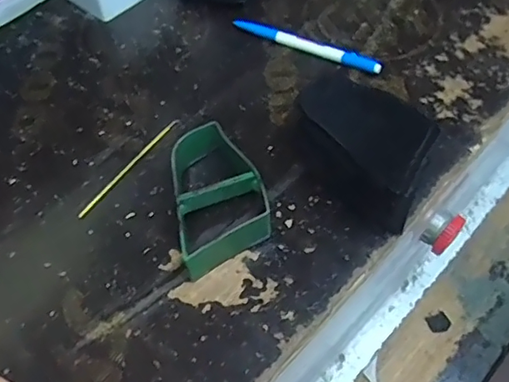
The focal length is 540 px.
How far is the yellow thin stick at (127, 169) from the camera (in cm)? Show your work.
Edges: (78, 218), (176, 120)
True size parallel to the image plane ≈ 10.4 cm
Apparent size = √((176 − 78)² + (218 − 120)²) = 139 px
Depth = focal length × true size / apparent size = 540 × 10.4 / 139 = 40.4 cm
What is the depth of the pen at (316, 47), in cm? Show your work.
Edges: (232, 22), (382, 69)
True size parallel to the image plane ≈ 13.5 cm
Apparent size = √((382 − 232)² + (69 − 22)²) = 157 px
Depth = focal length × true size / apparent size = 540 × 13.5 / 157 = 46.4 cm
